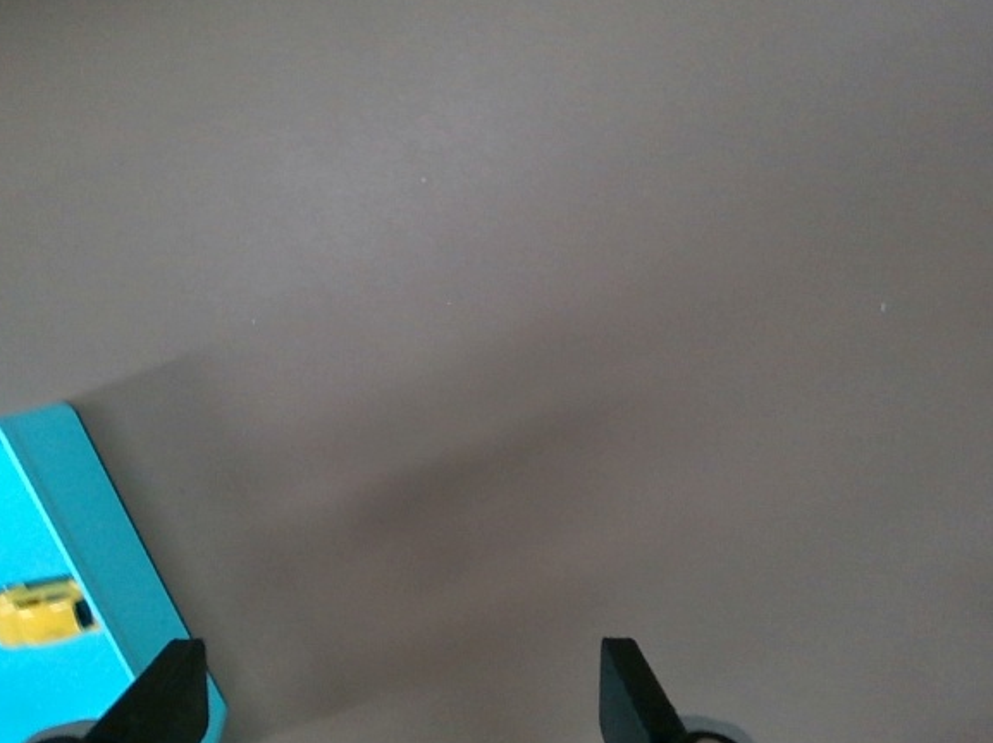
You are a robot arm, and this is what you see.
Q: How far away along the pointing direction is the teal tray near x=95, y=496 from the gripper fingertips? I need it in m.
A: Approx. 0.331 metres.
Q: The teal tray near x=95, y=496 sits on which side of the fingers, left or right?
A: That's left.
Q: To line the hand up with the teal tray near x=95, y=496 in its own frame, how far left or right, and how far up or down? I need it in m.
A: Shift 0.255 metres left and 0.041 metres down.
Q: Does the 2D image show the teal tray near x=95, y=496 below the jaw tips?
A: No.
